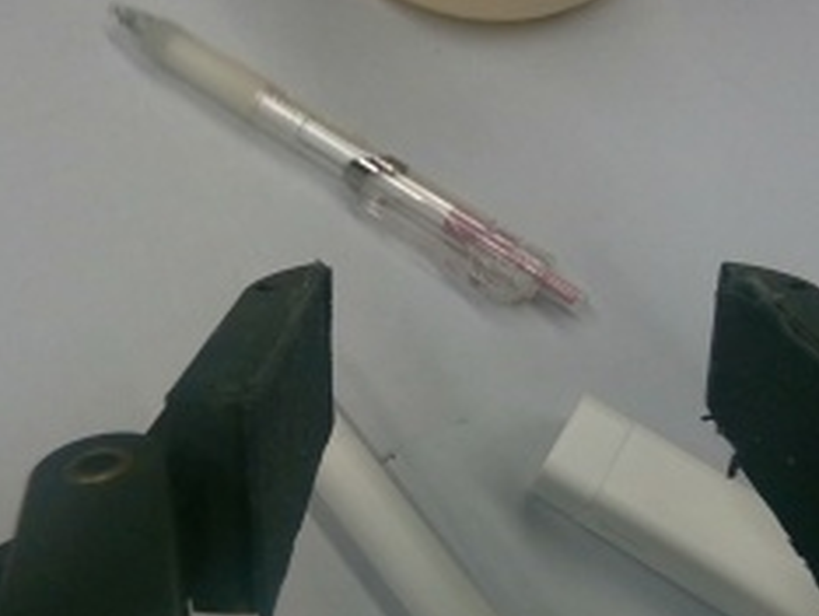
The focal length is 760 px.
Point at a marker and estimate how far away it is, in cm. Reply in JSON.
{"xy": [414, 558], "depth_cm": 14.8}
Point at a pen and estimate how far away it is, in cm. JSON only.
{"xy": [351, 162], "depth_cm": 18.7}
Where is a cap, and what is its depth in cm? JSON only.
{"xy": [666, 509], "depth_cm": 14.1}
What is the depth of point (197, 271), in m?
0.180
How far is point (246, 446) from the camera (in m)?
0.068
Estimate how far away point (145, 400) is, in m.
0.165
